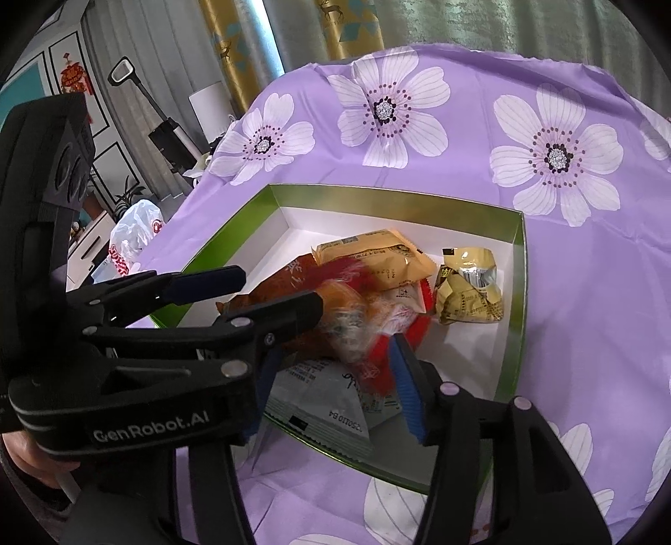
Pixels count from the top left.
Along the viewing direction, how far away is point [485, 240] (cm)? 19.8 cm
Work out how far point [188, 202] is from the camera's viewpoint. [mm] 459 mm
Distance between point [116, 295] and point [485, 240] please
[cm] 26.4 cm
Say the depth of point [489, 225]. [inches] 7.3 in
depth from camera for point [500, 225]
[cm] 17.8 cm
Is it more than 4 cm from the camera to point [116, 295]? yep
